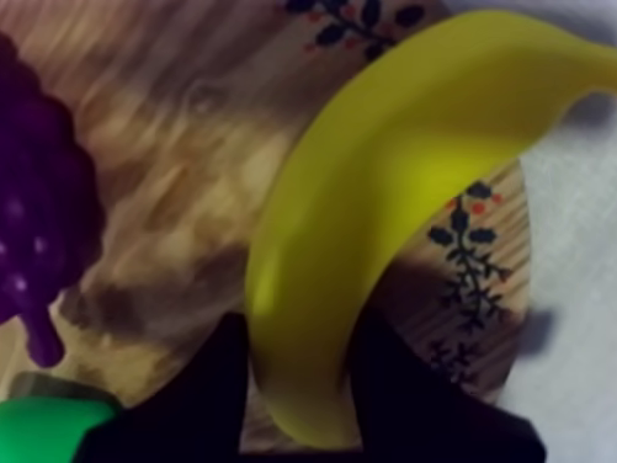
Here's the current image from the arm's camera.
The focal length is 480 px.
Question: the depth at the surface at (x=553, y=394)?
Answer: approximately 173 mm

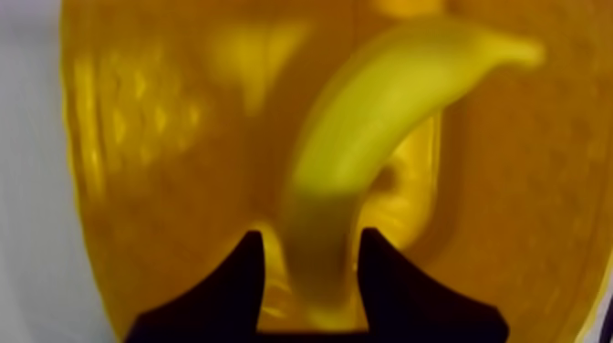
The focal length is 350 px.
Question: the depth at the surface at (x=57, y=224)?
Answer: approximately 253 mm

